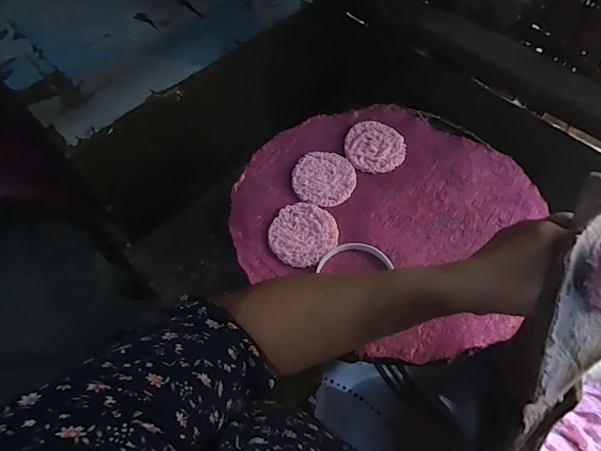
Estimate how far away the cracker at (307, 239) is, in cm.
50.6
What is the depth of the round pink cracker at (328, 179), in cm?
54.7
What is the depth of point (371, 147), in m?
0.56
